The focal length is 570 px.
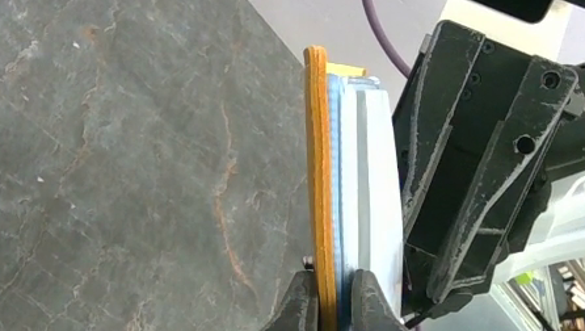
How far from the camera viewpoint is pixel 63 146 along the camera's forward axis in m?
0.375

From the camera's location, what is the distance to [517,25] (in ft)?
0.868

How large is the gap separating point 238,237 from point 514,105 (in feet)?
0.905

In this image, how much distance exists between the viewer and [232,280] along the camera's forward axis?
1.409ft

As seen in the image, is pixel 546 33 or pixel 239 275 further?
pixel 239 275

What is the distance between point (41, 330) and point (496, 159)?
24.6 cm

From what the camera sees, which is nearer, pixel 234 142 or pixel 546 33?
pixel 546 33

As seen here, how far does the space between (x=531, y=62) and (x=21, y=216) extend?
279mm

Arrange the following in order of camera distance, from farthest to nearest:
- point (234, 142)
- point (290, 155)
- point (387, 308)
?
point (290, 155) → point (234, 142) → point (387, 308)

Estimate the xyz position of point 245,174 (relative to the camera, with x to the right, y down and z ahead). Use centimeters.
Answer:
(-4.0, 0.8, 50.6)

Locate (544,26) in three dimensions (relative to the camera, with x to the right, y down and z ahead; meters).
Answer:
(0.119, -0.065, 0.262)

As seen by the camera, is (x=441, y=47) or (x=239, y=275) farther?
(x=239, y=275)

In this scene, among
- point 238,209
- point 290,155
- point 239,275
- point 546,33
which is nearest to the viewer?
point 546,33

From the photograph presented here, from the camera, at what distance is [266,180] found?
1.732 feet

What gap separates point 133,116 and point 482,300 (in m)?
0.566

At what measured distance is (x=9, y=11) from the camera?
0.399m

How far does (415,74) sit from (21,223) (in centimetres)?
23.0

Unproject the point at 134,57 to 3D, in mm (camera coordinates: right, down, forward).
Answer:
(-124, -85, 471)

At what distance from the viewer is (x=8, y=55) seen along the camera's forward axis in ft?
1.243

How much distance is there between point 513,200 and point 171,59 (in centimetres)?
35.0

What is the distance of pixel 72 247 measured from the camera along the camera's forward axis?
1.127 feet

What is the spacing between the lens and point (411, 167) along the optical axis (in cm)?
21.9

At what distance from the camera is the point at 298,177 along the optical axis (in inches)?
22.46
